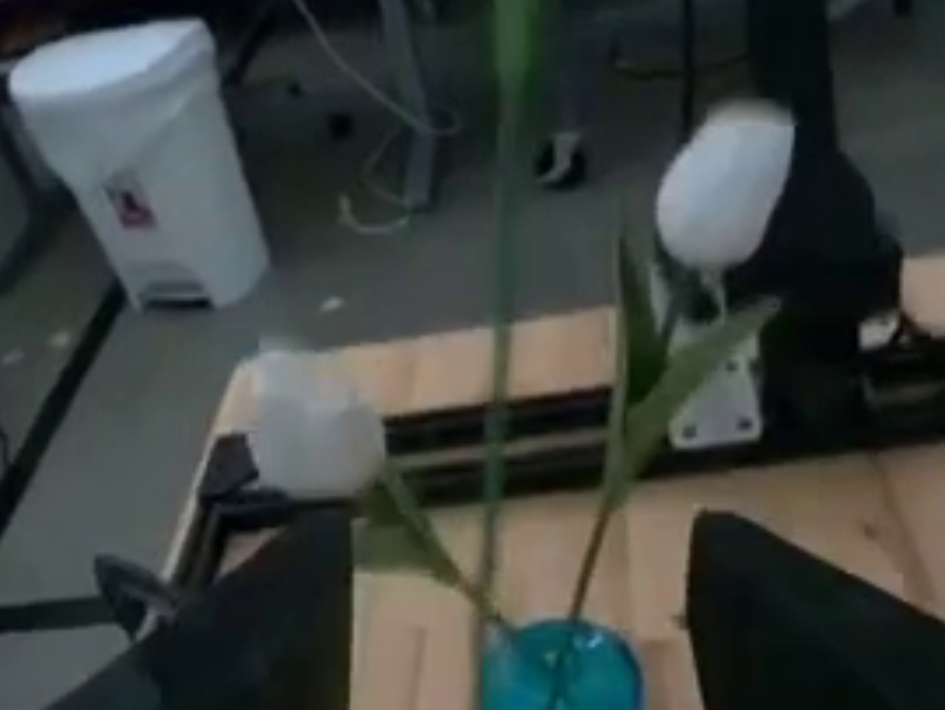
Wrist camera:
how far is the leaf at pixel [701, 358] from the white bin at pixel [113, 89] in real life Answer: 7.2 ft
Would you mind estimating how wide the white bin at pixel [113, 89] is? Answer: 1.2 ft
What is the longest measurement of the white bin at pixel [113, 89]? Answer: 2.1 ft
Find the depth of the white bin at pixel [113, 89]. Answer: 7.7 ft
